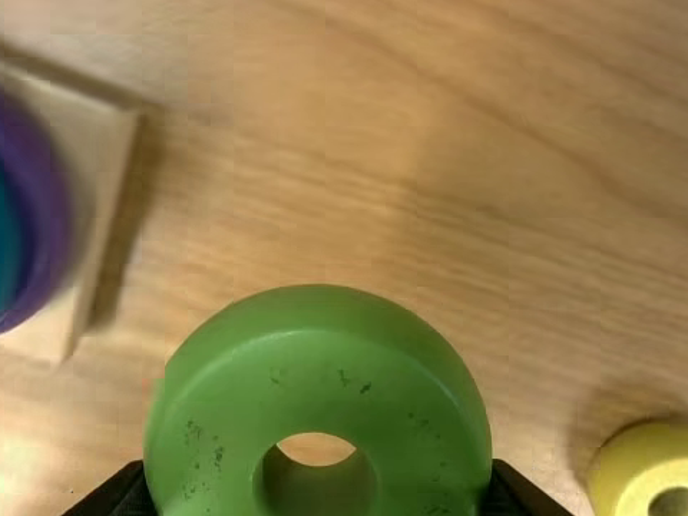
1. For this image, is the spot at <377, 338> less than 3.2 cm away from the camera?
Nope.
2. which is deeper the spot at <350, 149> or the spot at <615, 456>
The spot at <615, 456>.
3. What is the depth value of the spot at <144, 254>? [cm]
18.2 cm.
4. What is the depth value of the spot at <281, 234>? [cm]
18.1 cm.
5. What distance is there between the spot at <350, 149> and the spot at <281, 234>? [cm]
3.5 cm.
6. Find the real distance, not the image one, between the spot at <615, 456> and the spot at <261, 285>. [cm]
14.2 cm.
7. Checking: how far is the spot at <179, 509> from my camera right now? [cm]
7.9 cm.
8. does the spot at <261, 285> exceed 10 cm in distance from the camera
Yep.
